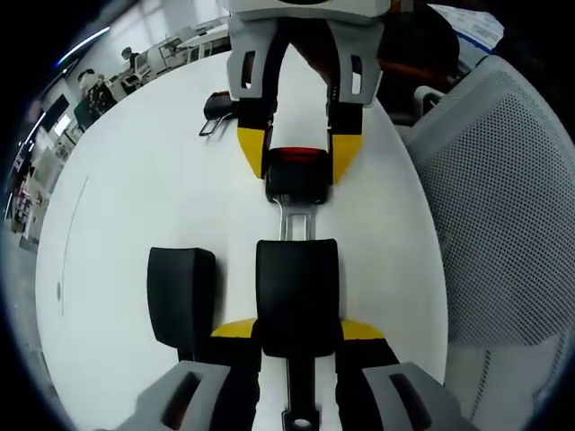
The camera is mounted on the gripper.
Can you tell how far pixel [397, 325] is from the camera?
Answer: about 11.7 centimeters
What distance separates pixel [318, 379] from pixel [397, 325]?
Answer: about 7.3 centimeters
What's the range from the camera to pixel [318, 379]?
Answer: about 10.6 centimeters
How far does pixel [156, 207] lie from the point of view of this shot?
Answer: about 15.8 centimeters
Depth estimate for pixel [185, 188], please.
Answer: about 16.4 centimeters
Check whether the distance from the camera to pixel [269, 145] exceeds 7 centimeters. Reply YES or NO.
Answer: YES
